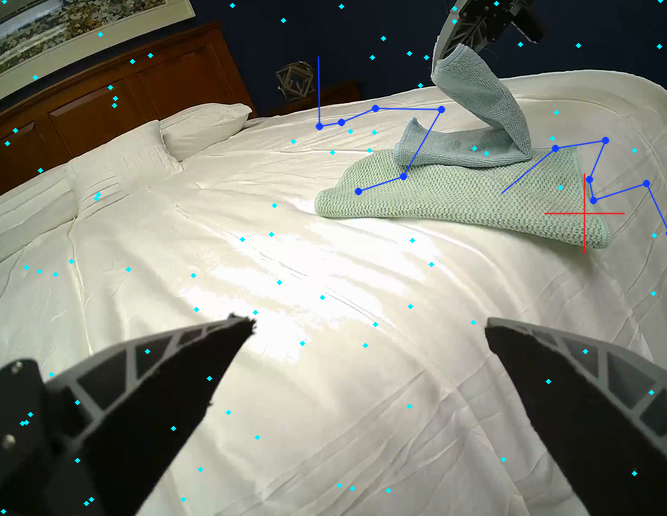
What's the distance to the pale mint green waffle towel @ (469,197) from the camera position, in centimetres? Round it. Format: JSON {"answer_cm": 31}
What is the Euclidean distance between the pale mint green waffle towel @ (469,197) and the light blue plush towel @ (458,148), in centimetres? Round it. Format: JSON {"answer_cm": 10}
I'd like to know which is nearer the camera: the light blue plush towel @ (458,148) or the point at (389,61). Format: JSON {"answer": "light blue plush towel @ (458,148)"}
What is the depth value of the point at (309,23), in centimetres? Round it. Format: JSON {"answer_cm": 203}
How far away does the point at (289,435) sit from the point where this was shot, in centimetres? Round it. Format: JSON {"answer_cm": 21}
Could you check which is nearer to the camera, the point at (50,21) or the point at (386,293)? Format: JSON {"answer": "point at (386,293)"}
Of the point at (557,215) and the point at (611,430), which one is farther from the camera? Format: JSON {"answer": "point at (557,215)"}
